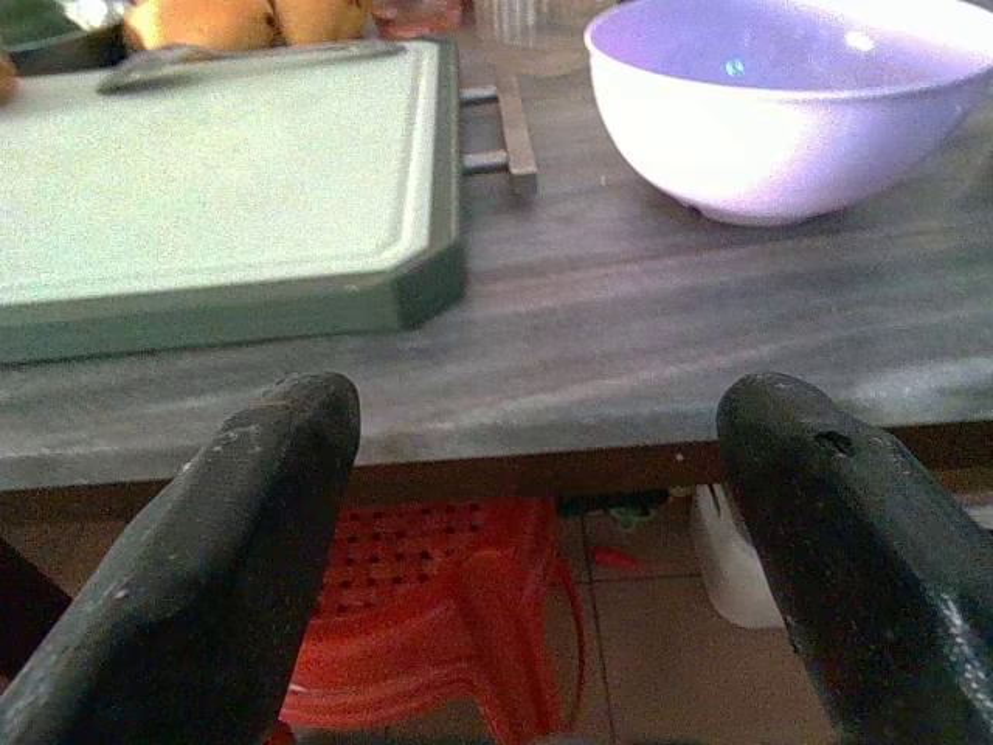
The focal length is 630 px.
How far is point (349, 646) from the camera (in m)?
0.41
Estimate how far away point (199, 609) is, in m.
0.06
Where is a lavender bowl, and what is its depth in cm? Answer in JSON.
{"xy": [782, 101], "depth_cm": 17.5}
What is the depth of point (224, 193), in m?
0.25
